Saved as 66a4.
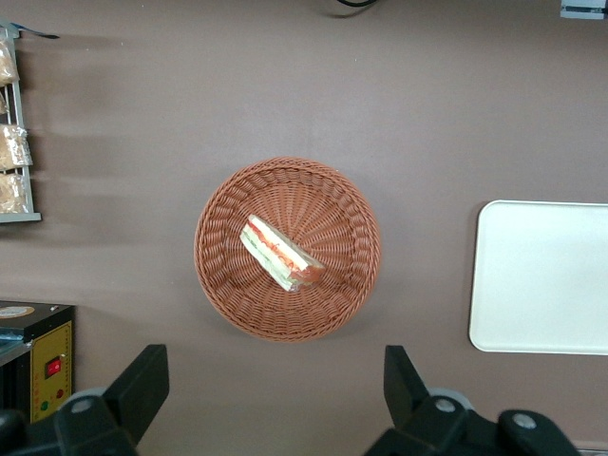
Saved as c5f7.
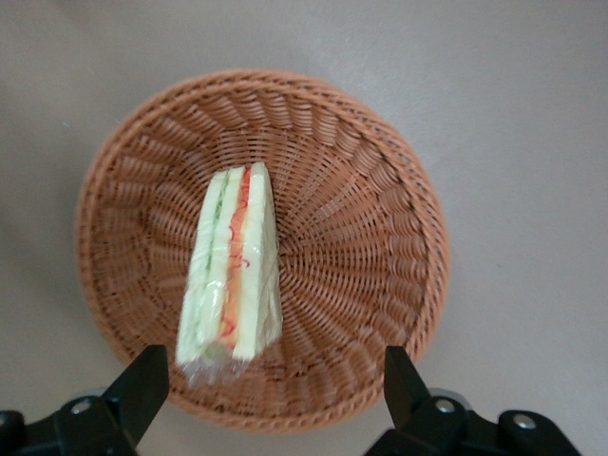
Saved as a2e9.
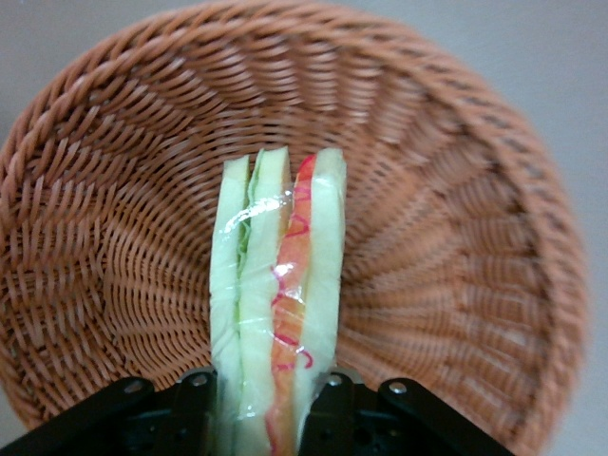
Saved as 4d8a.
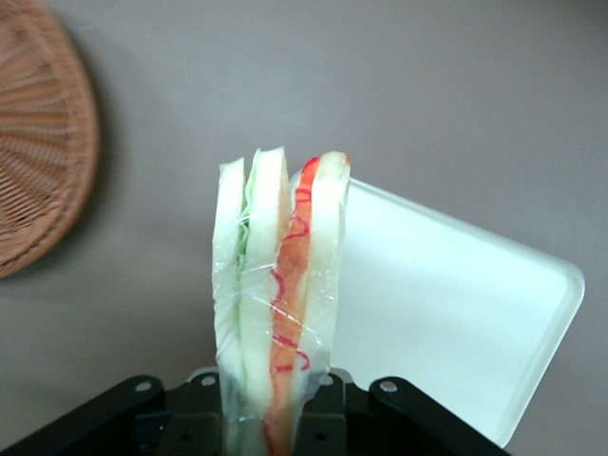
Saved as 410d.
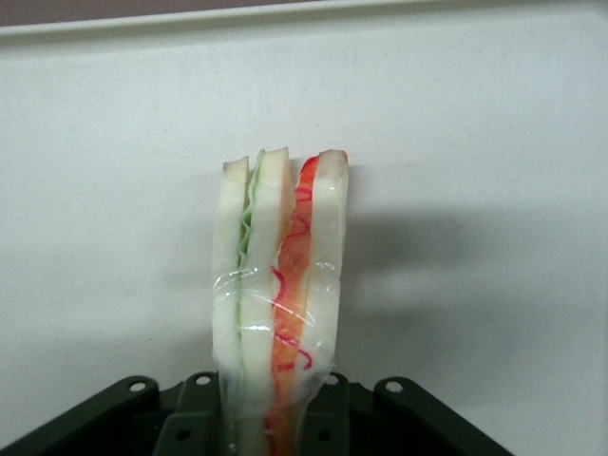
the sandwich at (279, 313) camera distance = 11.8 centimetres
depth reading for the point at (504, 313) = 20.0 centimetres
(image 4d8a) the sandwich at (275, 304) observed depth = 11.6 centimetres
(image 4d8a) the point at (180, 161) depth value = 38.8 centimetres
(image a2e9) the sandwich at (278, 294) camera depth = 12.3 centimetres
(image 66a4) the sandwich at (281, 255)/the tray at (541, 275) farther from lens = the tray
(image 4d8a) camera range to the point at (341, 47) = 38.2 centimetres
